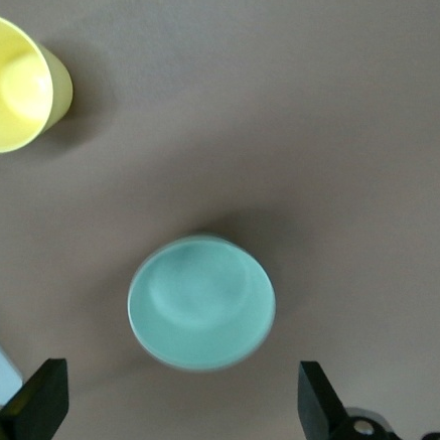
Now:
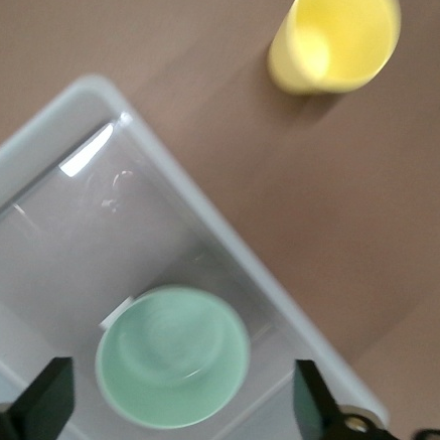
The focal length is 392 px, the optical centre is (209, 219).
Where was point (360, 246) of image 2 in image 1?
[72, 294]
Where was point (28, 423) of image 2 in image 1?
on the gripper
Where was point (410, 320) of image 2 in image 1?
[118, 374]
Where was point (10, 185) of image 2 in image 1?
out of view
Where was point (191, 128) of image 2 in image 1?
out of view
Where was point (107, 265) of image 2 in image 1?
out of view
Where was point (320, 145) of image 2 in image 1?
[37, 187]
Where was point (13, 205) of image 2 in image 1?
out of view
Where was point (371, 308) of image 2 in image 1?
[77, 353]
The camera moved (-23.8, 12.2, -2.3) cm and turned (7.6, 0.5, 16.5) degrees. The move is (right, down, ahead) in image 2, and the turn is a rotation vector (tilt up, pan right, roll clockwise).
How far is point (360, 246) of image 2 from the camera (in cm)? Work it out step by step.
Same point in image 1: (72, 294)
Lens distortion: small
Without the rotation = (72, 294) rotated by (-7.6, -0.5, -16.5) degrees = (98, 388)
Disparity in x = 98 - 360 = -262 px
Pixels from centre = 98 - 209 = -111 px
Depth = (focal length * move right - pixels from centre * move ahead) / disparity = (392 * (-23.8) - (-111) * (-2.3)) / (-262) = (-9329.6 - 255.3) / (-262) = -9584.9 / (-262) = 36.6 cm
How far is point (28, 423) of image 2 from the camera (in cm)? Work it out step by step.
Same point in image 1: it moves with the camera, so can't triangulate
Estimated depth ~ 11.5 cm
